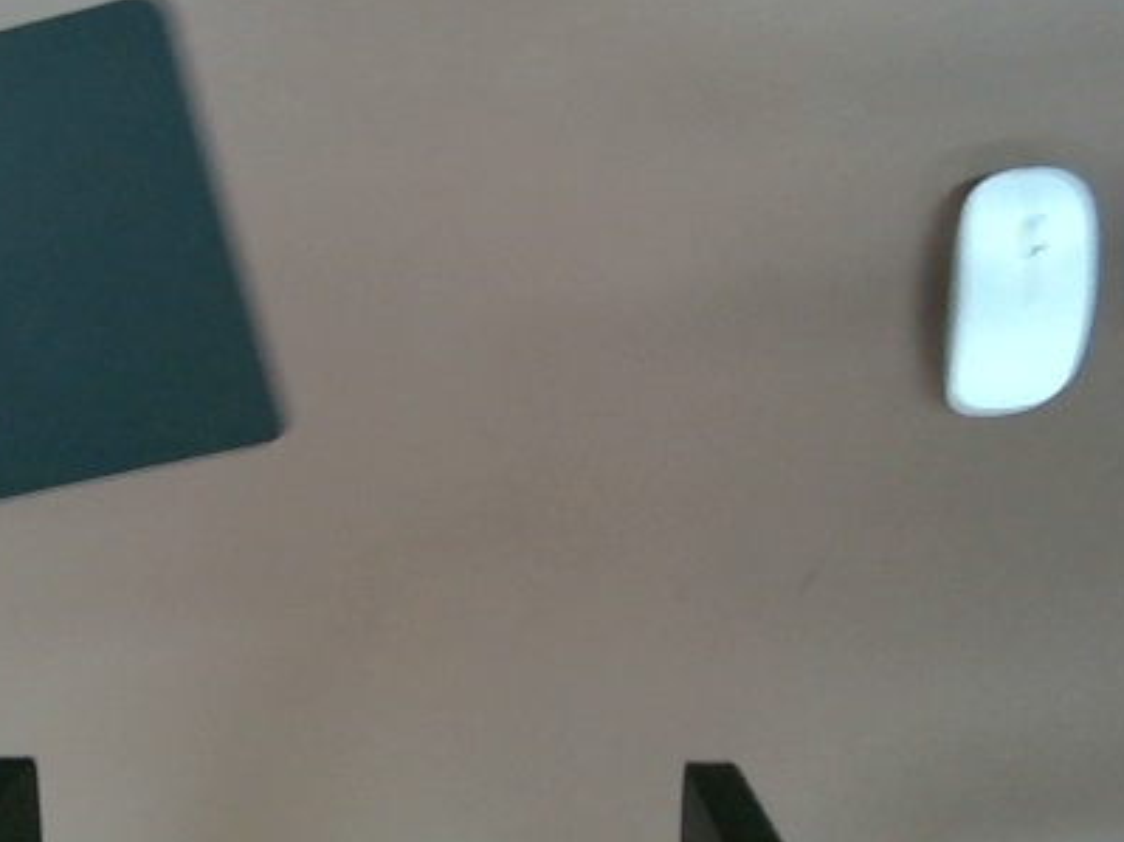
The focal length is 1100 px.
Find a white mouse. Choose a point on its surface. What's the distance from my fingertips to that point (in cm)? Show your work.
Where the fingertips would meet: pixel (360, 818), depth ≈ 16.4 cm
White mouse: pixel (1023, 260), depth ≈ 47.7 cm
Forward = object depth − fingertip depth = 47.7 − 16.4 = 31.3 cm
Right of the fingertips ≈ 27.2 cm
Down from the fingertips ≈ -12.6 cm
Distance = √(forward² + right² + down²) = √(31.3² + 27.2² + (-12.6)²) = 43.3 cm
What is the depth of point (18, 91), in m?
0.47
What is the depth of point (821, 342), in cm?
51.4
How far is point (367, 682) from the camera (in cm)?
57.3
